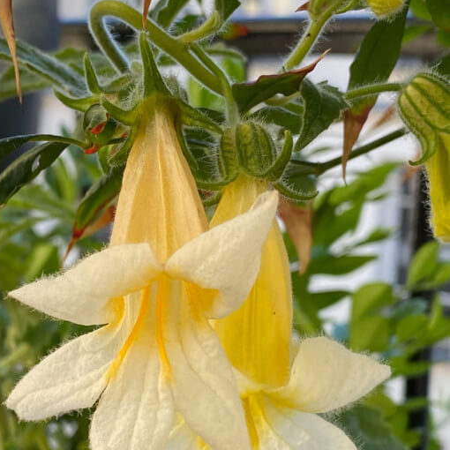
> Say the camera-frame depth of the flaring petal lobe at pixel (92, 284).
approximately 18.0 cm
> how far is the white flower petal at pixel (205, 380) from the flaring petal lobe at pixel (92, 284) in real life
approximately 2.5 cm
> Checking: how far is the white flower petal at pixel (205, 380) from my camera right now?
approximately 18.8 cm
